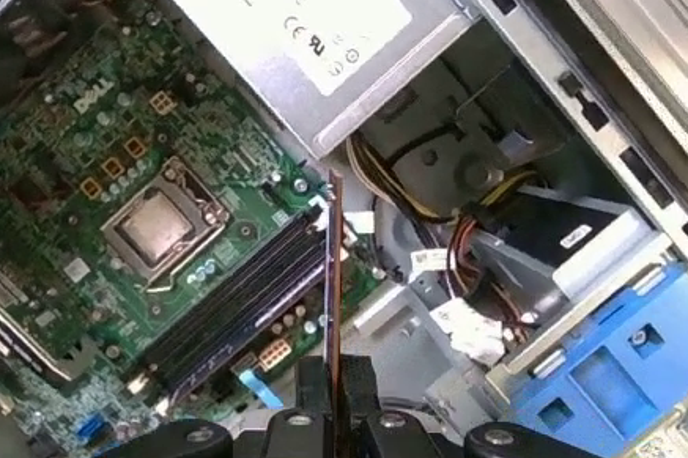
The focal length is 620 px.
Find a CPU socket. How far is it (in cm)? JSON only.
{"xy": [173, 216], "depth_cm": 37.6}
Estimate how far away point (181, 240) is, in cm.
37.7
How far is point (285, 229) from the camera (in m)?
0.374
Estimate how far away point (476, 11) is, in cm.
22.5
